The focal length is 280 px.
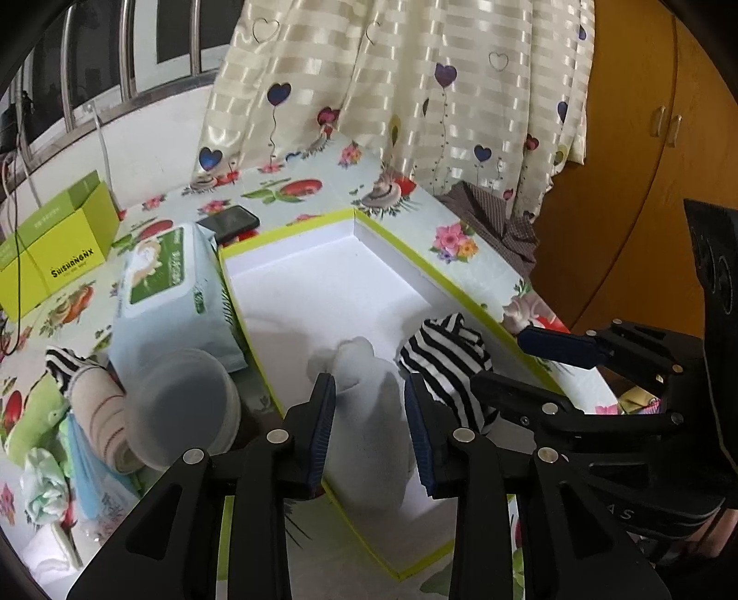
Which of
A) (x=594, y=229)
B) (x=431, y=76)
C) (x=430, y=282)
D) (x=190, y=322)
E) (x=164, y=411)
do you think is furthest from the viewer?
(x=594, y=229)

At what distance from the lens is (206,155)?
0.397 meters

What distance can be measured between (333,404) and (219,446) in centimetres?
5.8

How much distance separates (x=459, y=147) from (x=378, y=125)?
0.793 feet

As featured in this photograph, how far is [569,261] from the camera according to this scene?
74.7 cm

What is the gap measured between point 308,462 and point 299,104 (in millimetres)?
529

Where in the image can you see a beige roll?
(102,416)

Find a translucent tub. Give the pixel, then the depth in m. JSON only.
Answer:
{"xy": [185, 406], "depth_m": 0.116}

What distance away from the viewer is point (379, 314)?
9.31 inches

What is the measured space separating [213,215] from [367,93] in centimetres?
37.7

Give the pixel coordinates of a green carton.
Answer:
(56, 245)

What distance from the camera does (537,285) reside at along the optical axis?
0.904 metres

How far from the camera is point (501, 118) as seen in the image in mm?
523

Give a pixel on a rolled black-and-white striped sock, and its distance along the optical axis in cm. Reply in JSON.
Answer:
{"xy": [448, 360], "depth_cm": 16.8}

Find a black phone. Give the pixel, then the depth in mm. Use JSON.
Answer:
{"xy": [229, 222], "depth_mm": 322}

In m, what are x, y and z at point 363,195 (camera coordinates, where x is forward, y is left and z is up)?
(0.380, 0.005, 0.162)

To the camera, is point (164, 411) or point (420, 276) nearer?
point (164, 411)

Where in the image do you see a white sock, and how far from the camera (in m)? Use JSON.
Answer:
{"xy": [369, 402], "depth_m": 0.105}

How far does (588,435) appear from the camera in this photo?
0.073 meters

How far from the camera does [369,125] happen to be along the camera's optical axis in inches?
19.79

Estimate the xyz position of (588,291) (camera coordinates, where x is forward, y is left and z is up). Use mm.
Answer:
(718, -724, 62)

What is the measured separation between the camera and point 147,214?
0.370 m

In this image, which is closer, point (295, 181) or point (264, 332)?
point (264, 332)
